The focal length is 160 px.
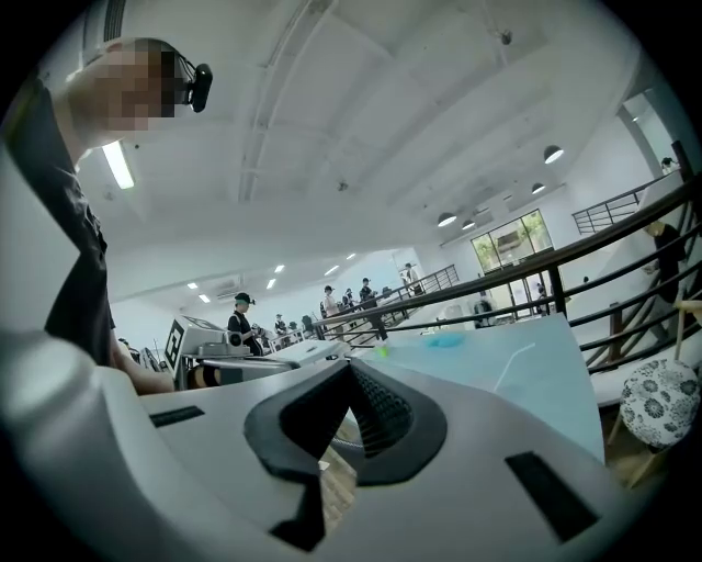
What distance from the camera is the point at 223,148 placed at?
5.238 feet

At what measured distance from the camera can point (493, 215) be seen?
493.3 cm

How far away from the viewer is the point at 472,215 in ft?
18.894

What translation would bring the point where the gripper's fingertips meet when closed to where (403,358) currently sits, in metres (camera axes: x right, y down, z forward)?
(0.334, 0.432, 0.828)

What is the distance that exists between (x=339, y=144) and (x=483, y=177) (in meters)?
5.175

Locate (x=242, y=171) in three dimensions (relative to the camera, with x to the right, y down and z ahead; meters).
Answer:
(-1.638, -1.650, 2.027)

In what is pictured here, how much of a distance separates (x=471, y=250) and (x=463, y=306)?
2.817 meters

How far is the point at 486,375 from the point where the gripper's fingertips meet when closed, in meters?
0.714

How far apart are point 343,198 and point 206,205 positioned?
310.9cm

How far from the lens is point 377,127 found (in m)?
2.360

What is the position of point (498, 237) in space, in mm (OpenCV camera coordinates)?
(6794, -1899, 5963)

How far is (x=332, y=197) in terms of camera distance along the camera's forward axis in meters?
3.884

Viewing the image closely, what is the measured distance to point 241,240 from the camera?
2674 mm

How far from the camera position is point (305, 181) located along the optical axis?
3.052 m

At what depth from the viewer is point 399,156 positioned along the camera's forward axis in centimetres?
318.6

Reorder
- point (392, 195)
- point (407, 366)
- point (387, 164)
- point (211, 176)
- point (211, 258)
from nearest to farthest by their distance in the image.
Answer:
point (407, 366) → point (211, 176) → point (211, 258) → point (387, 164) → point (392, 195)

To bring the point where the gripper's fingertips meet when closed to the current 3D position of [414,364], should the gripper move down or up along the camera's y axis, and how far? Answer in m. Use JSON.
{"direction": "down", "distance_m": 0.410}

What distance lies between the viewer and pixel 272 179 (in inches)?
104.06

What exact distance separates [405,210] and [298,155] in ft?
13.637

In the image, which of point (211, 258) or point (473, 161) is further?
point (473, 161)

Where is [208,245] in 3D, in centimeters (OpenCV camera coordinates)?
(-242.6, -58.5, 233.0)

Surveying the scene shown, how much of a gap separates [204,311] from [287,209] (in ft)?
19.400

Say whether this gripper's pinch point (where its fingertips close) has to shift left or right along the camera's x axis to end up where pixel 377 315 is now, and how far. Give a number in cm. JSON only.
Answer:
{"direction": "right", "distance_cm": 29.9}

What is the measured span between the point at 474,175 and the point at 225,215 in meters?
6.878

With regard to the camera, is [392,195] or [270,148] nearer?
[270,148]

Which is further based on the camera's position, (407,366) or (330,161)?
(330,161)

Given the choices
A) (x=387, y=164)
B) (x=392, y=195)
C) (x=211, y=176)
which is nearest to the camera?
(x=211, y=176)
